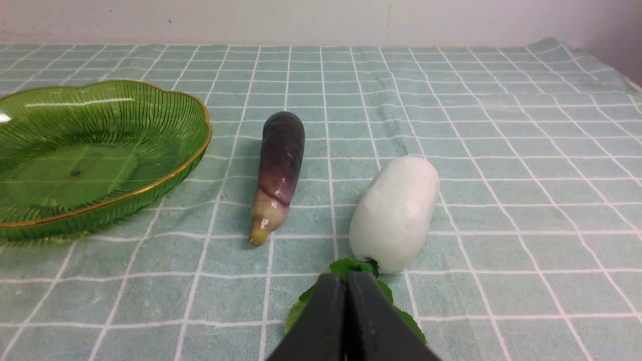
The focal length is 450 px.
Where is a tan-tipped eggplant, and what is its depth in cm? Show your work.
Position in the image: (279, 173)
Endpoints: (258, 176), (297, 181)
Size in the image = sqrt((297 - 258)^2 + (181 - 176)^2) = 39 px
Real size ≈ 3.3 cm
Depth = focal length * real size / size in the image = 450 * 3.3 / 39 = 38.1 cm
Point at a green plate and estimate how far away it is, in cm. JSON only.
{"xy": [85, 156], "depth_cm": 44.2}
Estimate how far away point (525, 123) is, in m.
0.521
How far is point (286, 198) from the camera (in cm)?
36.1
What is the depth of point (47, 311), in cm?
28.8
